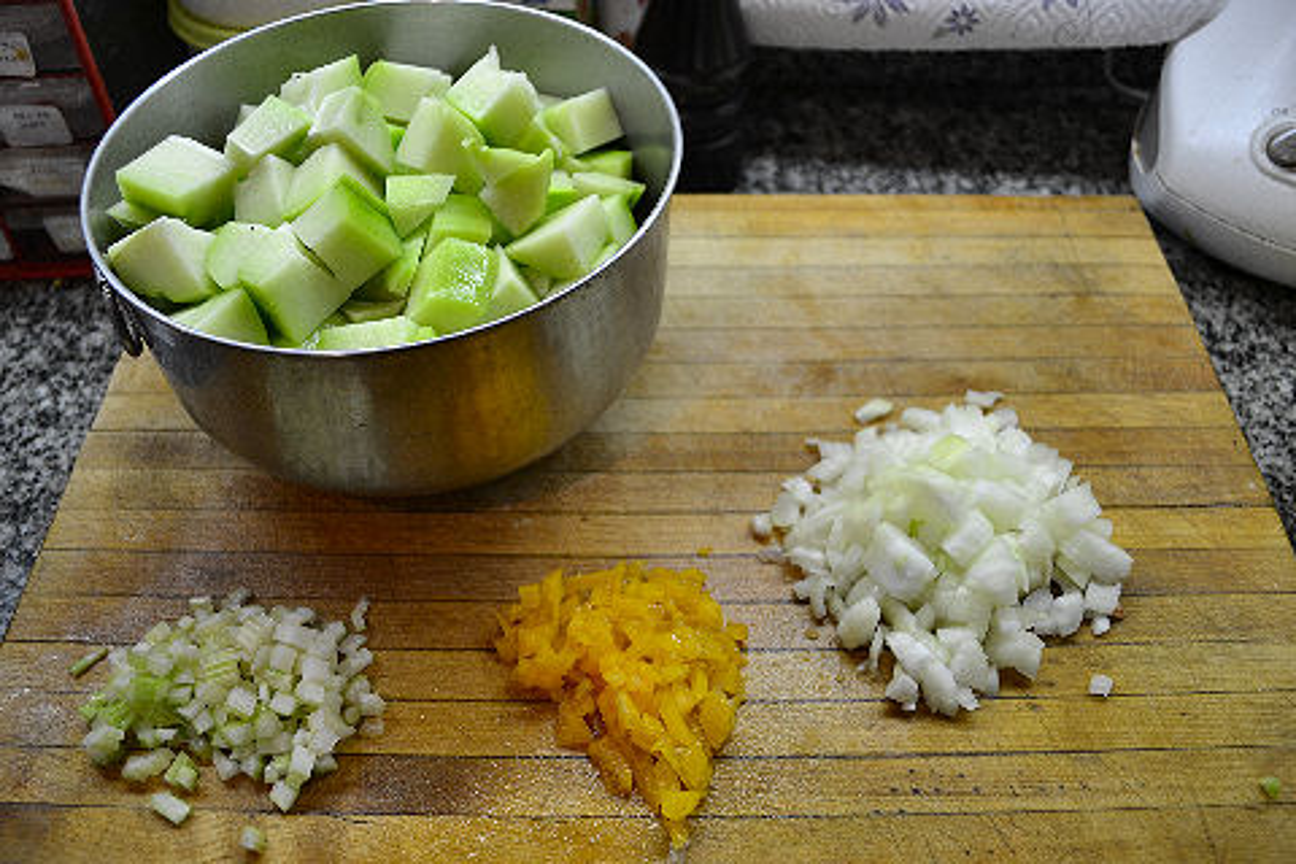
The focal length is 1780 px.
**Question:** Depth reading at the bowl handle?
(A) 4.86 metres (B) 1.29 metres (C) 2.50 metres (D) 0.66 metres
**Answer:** D

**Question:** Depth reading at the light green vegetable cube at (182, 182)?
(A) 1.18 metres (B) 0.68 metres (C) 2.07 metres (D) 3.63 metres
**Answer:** B

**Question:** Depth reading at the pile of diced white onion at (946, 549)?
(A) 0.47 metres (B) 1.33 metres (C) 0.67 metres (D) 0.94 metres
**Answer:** C

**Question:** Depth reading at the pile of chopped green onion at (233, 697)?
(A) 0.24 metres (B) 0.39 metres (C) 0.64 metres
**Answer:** C

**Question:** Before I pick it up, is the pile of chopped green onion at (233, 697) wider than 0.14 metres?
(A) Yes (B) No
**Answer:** B

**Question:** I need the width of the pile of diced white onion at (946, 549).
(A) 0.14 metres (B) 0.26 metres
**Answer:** A

